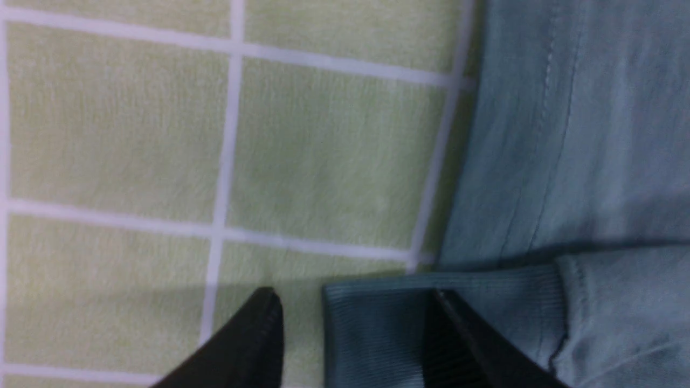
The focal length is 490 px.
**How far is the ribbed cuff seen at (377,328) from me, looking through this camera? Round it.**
5 inches.

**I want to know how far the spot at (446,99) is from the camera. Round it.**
4 inches from the camera.

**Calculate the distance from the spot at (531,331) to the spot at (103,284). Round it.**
That's roughly 4 inches.

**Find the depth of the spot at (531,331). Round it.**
Close to 5 inches.

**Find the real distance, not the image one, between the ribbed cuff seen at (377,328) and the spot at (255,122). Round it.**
They're about 2 inches apart.

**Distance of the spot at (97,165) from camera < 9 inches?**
Yes

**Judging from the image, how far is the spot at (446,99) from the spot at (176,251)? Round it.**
~3 inches

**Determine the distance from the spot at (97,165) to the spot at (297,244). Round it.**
approx 2 inches

